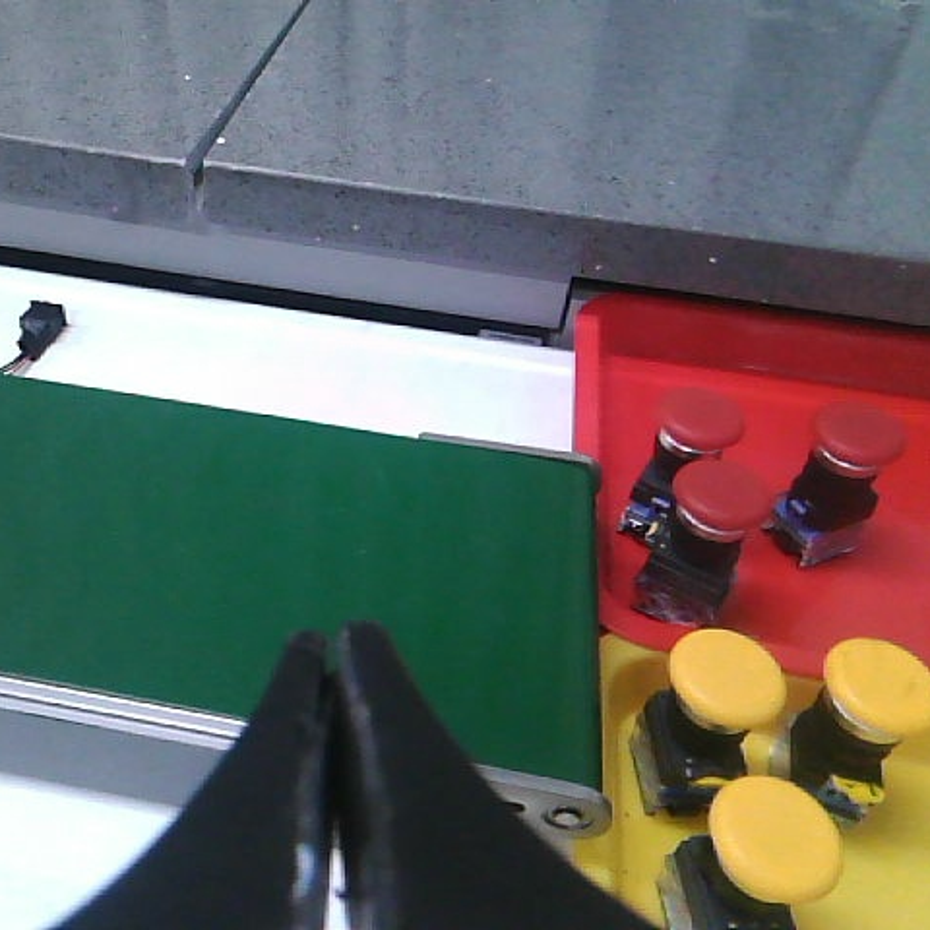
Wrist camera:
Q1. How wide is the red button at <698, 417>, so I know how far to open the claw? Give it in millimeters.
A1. Roughly 35 millimeters.

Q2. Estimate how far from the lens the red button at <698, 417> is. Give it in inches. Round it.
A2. It's roughly 17 inches from the lens.

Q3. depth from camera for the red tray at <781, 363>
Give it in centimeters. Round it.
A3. Estimated at 56 centimeters.

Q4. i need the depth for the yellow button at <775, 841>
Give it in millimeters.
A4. Estimated at 283 millimeters.

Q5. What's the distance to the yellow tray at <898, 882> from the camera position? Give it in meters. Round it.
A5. Approximately 0.35 meters.

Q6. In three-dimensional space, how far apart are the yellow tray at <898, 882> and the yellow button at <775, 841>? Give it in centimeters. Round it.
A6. Somewhere around 11 centimeters.

